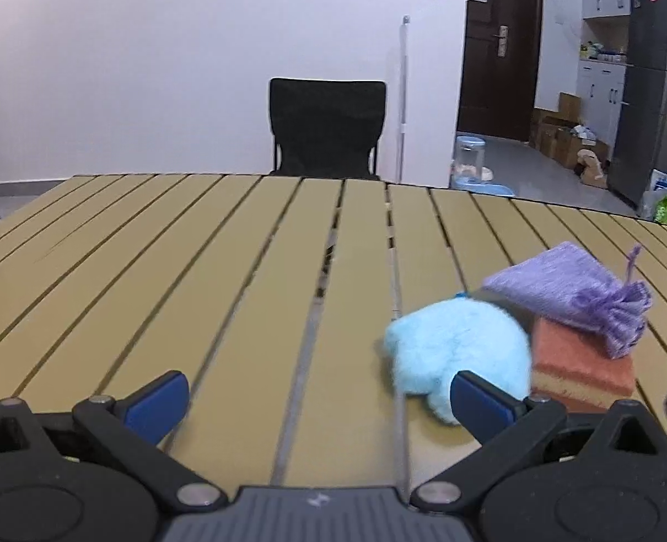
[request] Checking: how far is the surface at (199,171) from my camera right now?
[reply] around 181.3 cm
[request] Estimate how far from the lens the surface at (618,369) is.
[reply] around 20.1 cm
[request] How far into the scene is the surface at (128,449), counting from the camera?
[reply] around 7.0 cm
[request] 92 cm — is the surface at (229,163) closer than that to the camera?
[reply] no
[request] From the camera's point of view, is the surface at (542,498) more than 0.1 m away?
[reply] no
